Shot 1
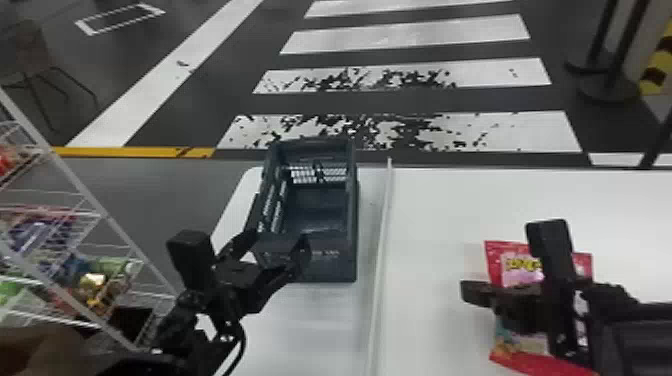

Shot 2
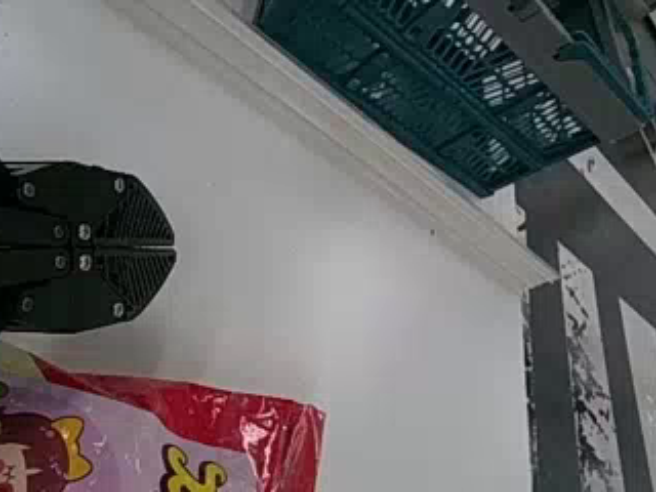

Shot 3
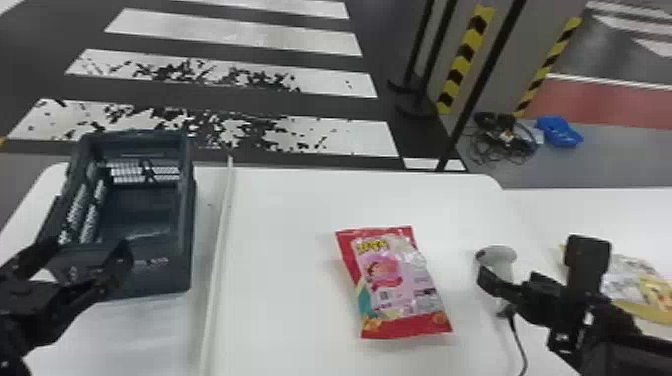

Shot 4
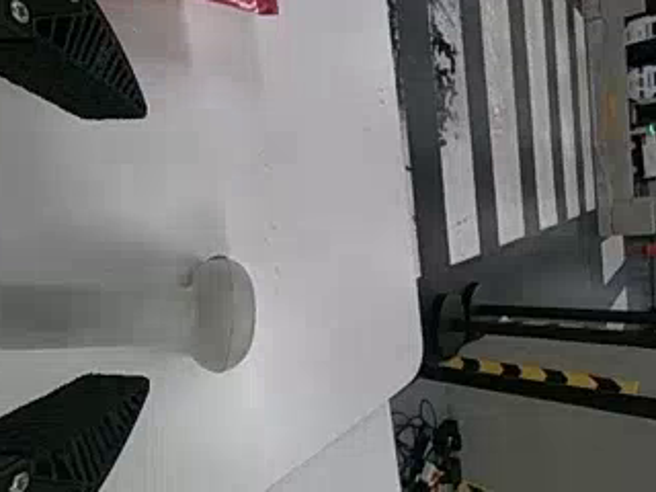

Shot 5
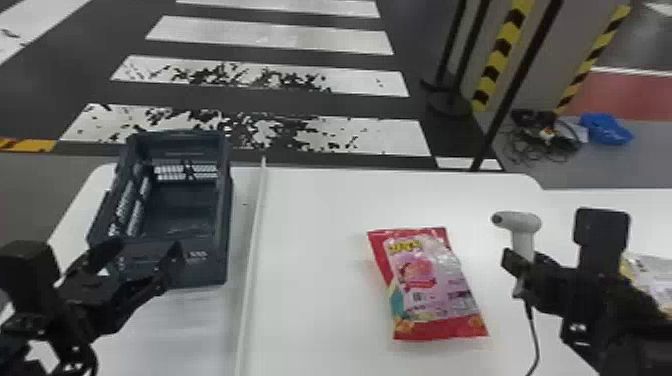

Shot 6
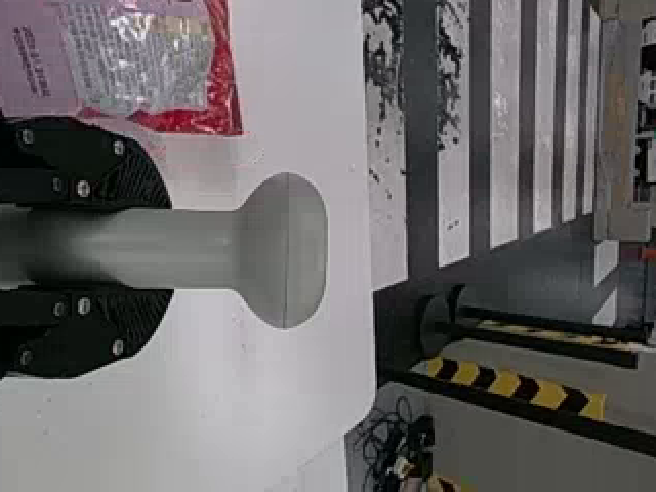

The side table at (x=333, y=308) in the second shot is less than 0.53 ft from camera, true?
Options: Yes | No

No

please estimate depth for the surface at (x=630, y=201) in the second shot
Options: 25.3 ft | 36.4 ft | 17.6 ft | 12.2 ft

12.2 ft

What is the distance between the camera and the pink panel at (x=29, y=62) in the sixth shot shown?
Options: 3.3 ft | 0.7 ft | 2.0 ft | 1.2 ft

0.7 ft

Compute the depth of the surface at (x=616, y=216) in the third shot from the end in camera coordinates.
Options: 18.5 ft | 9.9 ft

18.5 ft

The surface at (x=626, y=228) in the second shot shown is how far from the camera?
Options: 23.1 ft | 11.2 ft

11.2 ft

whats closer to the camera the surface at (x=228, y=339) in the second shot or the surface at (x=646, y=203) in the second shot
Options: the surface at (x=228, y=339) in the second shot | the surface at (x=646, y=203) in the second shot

the surface at (x=228, y=339) in the second shot

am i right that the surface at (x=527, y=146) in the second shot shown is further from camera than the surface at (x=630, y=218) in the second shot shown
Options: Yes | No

No

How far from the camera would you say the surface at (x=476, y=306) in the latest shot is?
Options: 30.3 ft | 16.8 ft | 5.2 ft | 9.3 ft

9.3 ft

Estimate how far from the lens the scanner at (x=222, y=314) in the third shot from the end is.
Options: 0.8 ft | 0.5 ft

0.8 ft

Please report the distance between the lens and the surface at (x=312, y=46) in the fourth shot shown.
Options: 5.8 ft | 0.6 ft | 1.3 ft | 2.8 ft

1.3 ft

